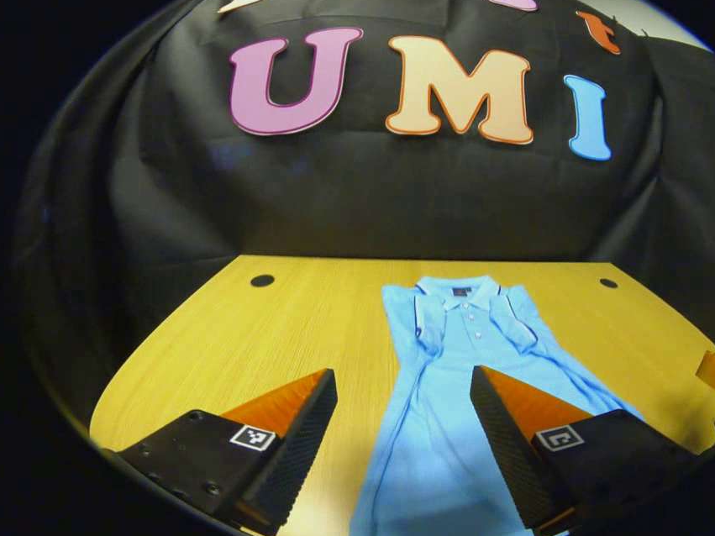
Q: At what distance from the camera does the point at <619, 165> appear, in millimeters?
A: approximately 400 millimeters
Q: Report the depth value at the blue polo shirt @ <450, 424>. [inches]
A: approximately 8.7 inches
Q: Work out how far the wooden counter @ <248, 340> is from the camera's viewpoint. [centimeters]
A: approximately 37.2 centimeters
